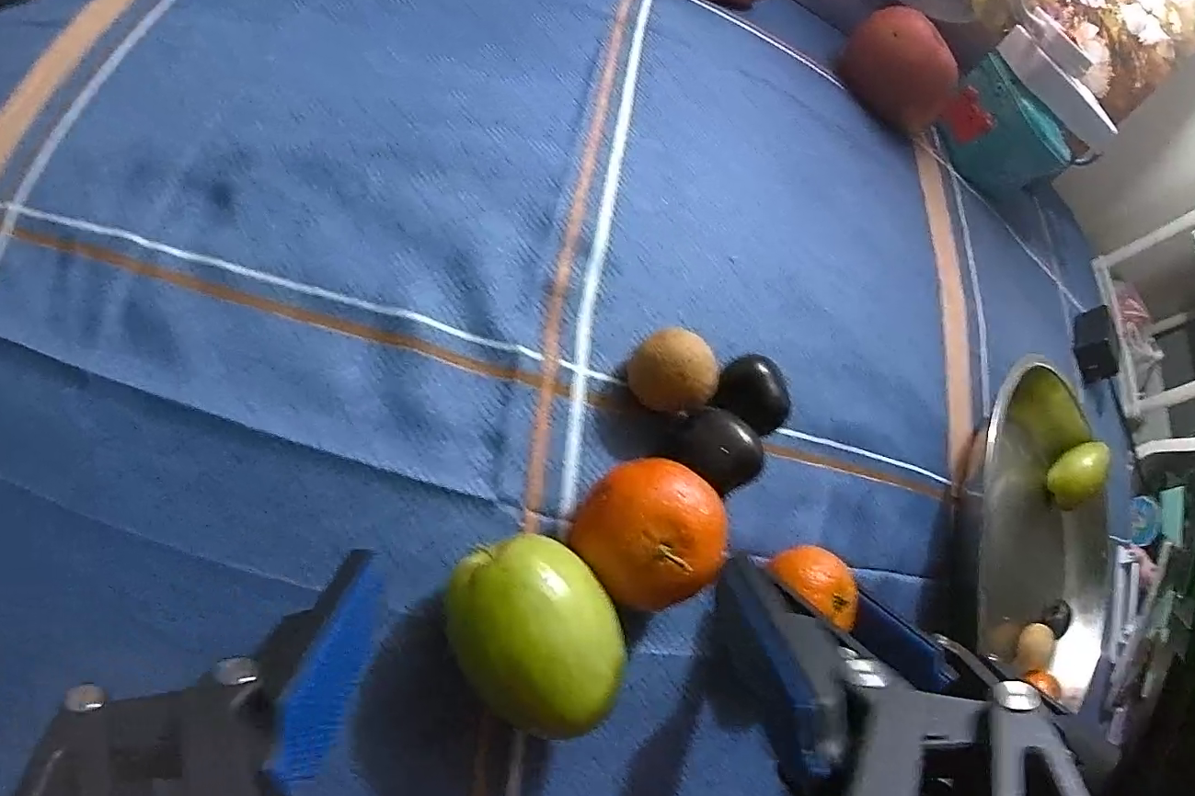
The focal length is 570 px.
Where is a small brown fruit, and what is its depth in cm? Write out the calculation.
Position in the image: (671, 371)
Endpoints: (626, 369), (718, 369)
Size in pixels = 718 - 626 = 92 px
True size ≈ 2.7 cm
Depth = focal length * true size / size in pixels = 570 * 2.7 / 92 = 16.7 cm
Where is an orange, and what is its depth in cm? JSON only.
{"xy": [650, 525], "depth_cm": 12.9}
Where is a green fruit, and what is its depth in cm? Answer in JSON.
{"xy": [533, 625], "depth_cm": 11.2}
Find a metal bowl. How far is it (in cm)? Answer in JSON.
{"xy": [1013, 529], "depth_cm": 23.1}
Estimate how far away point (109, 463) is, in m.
0.117
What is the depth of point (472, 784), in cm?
12.8
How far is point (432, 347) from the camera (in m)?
0.152
